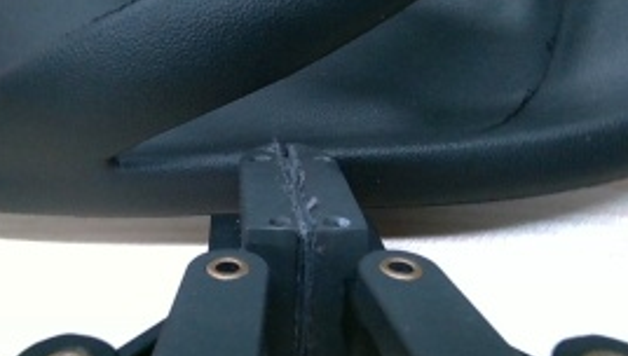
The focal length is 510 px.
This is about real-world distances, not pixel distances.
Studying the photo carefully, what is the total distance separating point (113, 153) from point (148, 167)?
1.1 centimetres

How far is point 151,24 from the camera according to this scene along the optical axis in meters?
0.075

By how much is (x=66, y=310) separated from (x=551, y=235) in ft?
0.385

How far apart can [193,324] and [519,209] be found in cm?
9.1

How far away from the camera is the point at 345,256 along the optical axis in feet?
0.254

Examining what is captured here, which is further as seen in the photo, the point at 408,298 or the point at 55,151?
the point at 55,151

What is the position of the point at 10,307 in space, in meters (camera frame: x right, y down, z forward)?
(-0.079, 0.034, 0.125)

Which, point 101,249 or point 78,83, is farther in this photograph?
point 101,249

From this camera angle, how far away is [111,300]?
0.124 m

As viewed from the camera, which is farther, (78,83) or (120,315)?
(120,315)

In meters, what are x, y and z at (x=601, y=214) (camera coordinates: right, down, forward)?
(0.064, 0.008, 0.124)

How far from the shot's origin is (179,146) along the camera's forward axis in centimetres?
10.4

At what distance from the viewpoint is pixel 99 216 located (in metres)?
0.126

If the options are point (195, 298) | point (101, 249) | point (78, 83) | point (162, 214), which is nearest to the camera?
point (195, 298)

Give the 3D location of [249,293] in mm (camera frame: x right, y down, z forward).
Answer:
(-8, 15, 66)

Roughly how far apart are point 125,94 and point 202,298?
0.040 meters

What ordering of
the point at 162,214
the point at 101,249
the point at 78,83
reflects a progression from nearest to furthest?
the point at 78,83 → the point at 162,214 → the point at 101,249

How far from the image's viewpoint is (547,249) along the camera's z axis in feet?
0.399

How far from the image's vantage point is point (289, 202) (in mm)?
84

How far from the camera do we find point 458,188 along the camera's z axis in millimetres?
98

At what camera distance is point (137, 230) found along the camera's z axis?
132 mm

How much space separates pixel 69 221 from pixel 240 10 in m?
0.091

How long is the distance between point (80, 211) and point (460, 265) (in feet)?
0.304
